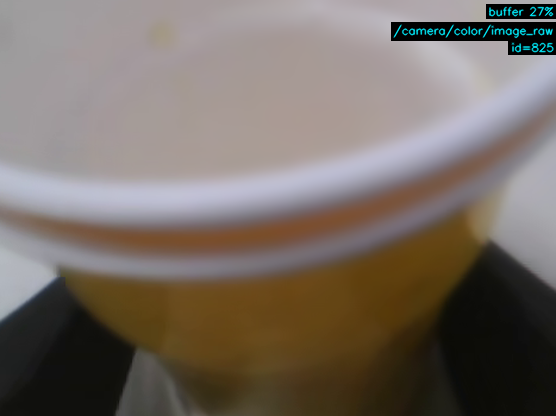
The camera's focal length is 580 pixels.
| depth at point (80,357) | 92mm |
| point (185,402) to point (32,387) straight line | 47mm |
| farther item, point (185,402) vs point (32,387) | point (185,402) |
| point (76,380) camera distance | 91mm |
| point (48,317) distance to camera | 87mm |
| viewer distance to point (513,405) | 92mm |
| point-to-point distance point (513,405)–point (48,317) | 71mm |
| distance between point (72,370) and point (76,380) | 3mm |
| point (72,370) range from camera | 89mm |
